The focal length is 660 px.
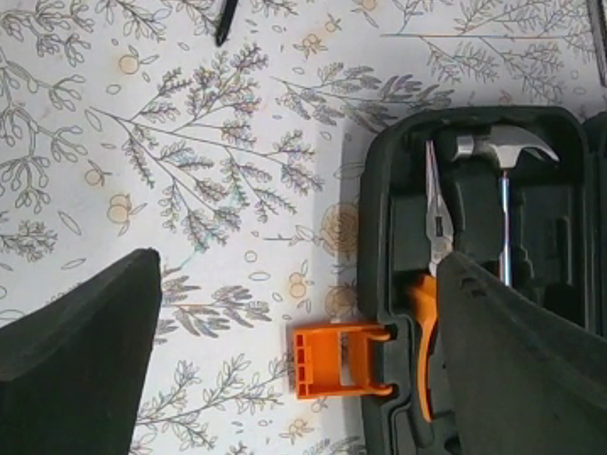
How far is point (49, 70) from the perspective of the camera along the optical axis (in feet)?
0.945

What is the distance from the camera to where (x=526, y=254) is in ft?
1.232

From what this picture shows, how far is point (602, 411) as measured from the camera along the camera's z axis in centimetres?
6.7

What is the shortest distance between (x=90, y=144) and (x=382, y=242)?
0.147 metres

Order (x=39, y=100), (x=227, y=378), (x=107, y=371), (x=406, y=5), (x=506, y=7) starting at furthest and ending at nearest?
(x=506, y=7) > (x=406, y=5) > (x=227, y=378) > (x=39, y=100) > (x=107, y=371)

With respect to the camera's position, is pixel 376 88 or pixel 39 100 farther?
pixel 376 88

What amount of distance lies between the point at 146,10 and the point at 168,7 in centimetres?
1.1

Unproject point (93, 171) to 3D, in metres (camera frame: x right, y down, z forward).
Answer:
(-0.095, -0.026, 0.300)

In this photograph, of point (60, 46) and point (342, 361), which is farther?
point (342, 361)

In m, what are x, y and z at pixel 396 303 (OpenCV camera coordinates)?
(0.048, 0.038, 0.339)

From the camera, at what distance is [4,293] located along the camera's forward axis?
0.948 ft

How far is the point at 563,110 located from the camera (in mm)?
368

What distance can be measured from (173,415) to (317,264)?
10.3 centimetres

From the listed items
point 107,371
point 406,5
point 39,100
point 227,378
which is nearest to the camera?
point 107,371

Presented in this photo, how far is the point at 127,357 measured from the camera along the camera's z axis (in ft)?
0.414

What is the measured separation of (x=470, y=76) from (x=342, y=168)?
0.101m

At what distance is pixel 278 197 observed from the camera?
338 mm

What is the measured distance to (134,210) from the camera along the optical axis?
309 millimetres

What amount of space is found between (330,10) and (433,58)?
0.227ft

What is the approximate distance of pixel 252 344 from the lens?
1.113 ft

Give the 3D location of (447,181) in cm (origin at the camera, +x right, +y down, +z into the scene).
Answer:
(7.8, -2.5, 35.4)

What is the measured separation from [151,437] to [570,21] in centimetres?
34.9

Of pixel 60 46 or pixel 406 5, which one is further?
pixel 406 5
